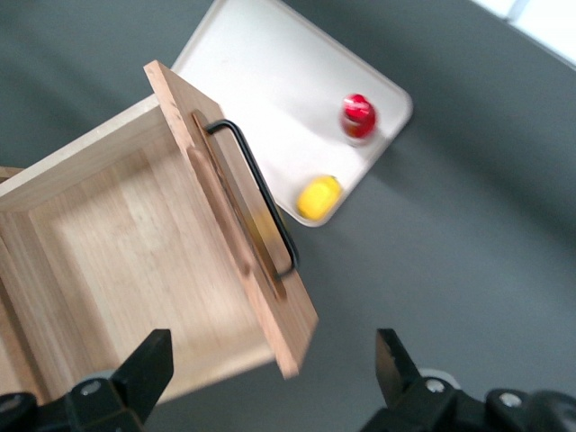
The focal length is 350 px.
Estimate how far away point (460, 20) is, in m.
0.535
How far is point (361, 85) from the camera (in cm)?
56.8
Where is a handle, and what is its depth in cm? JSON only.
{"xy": [256, 175], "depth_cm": 32.2}
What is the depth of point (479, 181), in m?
0.547
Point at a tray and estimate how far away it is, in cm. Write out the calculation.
Location: (279, 76)
Opposite edges: (194, 33), (368, 169)
Size in the image = √((368 − 194)² + (169 − 33)²) = 221 px
Real size ≈ 38.9 cm
Depth = focal length × real size / size in the image = 350 × 38.9 / 221 = 61.6 cm
